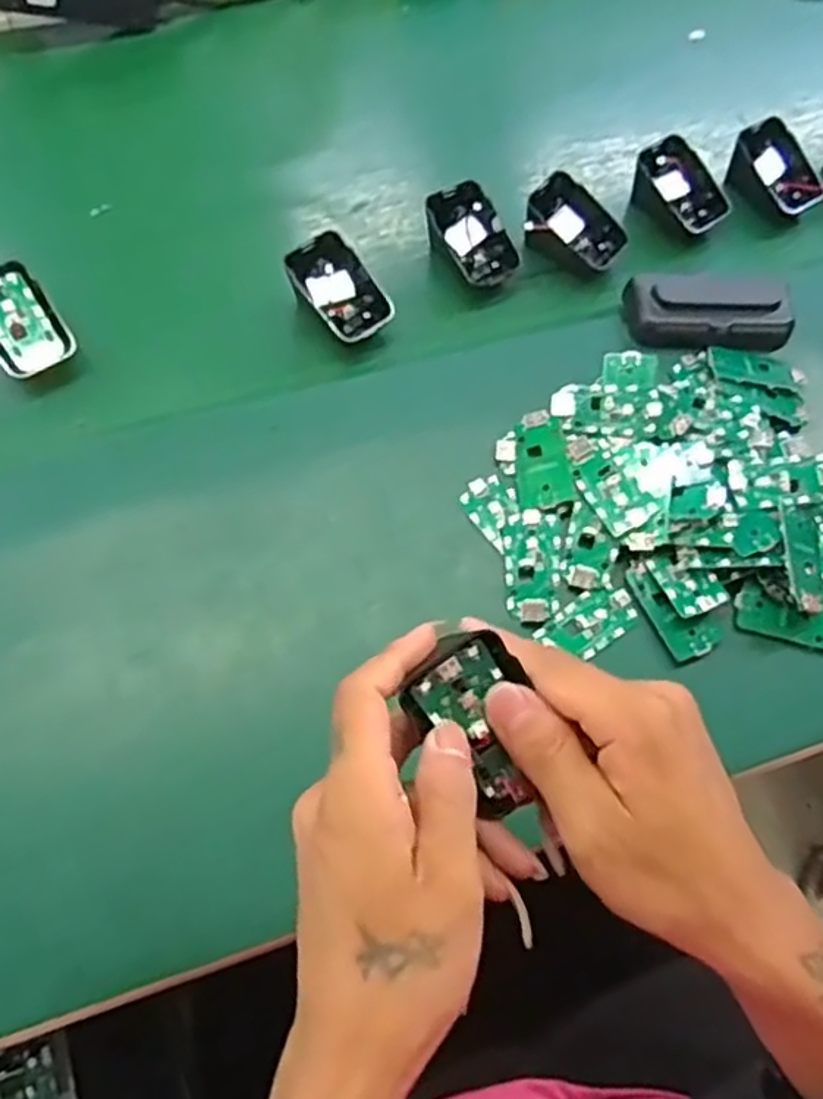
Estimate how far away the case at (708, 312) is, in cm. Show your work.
Edges: (622, 309), (793, 315)
Actual span: about 11.0 cm
Span in the image = sqrt((793 - 622)^2 + (315 - 309)^2) = 171 px
Focal length: about 870 px
Distance from the camera = focal length * actual span / span in the image = 870 * 11.0 / 171 = 56.0 cm
